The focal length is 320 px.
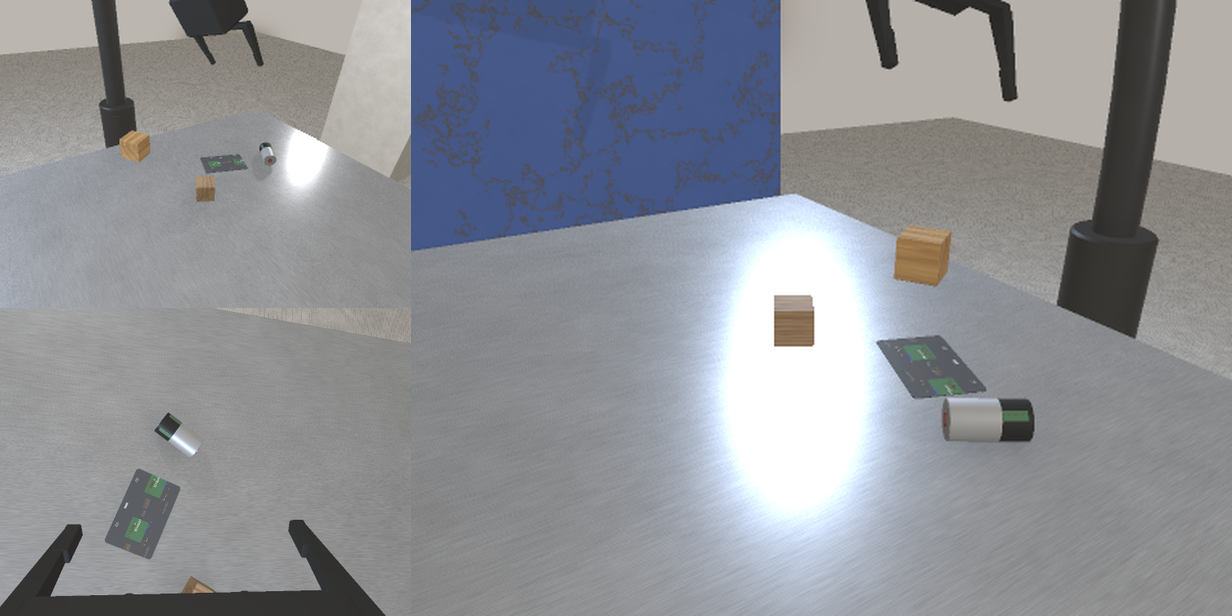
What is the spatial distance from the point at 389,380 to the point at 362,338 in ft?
0.232

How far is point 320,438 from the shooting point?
1.397 ft

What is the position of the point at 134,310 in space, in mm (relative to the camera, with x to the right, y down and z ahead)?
(-83, -176, 375)

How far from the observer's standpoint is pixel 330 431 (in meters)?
0.431

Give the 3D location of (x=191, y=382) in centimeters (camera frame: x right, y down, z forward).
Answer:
(-1.7, -9.4, 38.5)

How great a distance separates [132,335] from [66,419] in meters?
0.123

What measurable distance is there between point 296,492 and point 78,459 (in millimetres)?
260

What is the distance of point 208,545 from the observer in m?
0.369

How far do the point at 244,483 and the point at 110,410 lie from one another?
6.91 inches

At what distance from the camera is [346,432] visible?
0.438 m

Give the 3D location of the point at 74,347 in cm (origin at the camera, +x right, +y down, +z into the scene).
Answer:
(-14.4, -12.5, 35.1)

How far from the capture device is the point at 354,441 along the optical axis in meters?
0.440

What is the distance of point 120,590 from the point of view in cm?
33.8

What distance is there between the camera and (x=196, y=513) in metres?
0.370

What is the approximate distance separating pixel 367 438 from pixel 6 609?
449 millimetres

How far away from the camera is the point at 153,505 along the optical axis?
1.168 feet

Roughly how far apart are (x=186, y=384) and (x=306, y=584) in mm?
280

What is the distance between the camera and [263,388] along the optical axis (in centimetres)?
41.0
